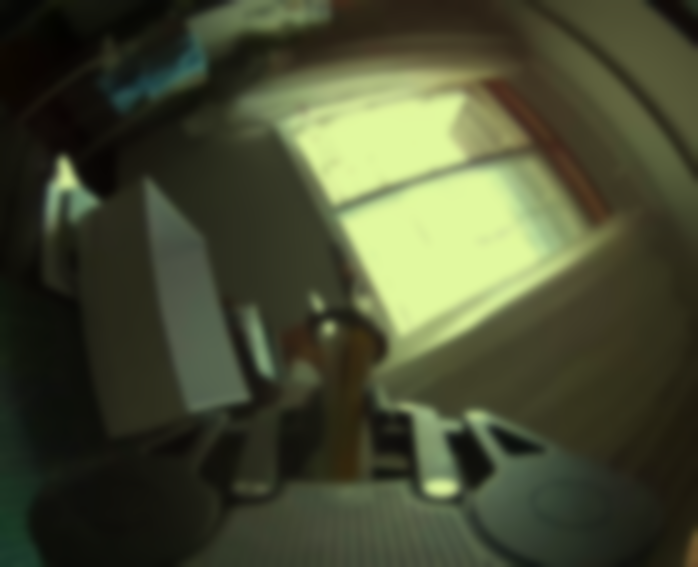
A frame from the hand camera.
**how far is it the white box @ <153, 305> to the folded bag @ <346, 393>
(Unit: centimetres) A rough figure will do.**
around 26 cm

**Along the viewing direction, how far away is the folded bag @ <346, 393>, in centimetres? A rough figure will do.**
around 11 cm

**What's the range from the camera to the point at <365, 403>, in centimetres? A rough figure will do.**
around 11 cm

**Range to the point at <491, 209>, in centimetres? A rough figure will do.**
around 138 cm

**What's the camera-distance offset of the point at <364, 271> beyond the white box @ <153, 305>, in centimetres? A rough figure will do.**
around 85 cm

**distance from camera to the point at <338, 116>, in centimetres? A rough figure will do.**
around 136 cm

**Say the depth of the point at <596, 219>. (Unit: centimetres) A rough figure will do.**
around 131 cm

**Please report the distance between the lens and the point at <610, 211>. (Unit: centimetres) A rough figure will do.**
around 124 cm

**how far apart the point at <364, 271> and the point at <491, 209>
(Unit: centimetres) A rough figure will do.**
around 76 cm

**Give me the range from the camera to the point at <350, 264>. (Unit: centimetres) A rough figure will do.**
around 108 cm

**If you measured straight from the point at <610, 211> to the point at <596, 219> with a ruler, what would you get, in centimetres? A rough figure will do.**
around 10 cm

